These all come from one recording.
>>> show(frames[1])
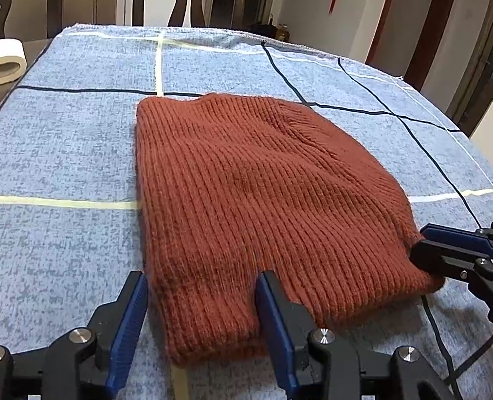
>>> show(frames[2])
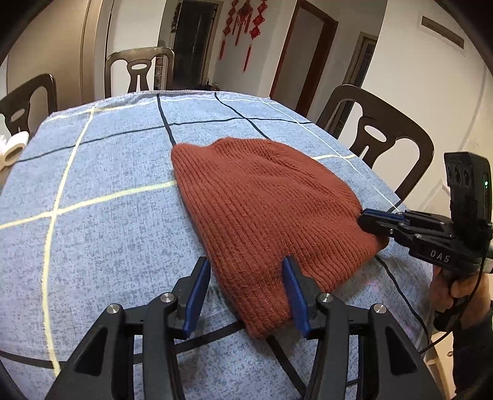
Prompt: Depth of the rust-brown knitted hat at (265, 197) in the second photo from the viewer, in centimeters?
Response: 15.5 centimeters

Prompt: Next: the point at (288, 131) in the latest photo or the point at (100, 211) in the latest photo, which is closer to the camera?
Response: the point at (100, 211) in the latest photo

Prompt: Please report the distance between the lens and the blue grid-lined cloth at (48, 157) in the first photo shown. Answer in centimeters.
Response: 18.4 centimeters

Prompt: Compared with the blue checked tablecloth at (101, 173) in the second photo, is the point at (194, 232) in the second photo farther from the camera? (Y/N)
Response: N

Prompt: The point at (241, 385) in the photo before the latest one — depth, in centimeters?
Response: 12.1 centimeters

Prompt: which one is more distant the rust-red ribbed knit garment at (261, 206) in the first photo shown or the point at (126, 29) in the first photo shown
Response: the point at (126, 29) in the first photo shown

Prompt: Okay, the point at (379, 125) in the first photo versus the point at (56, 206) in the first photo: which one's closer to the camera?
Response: the point at (56, 206) in the first photo

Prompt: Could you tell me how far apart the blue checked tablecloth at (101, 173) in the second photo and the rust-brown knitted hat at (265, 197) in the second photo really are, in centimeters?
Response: 19.8 centimeters

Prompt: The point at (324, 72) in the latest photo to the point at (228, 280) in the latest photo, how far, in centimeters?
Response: 318.4 centimeters

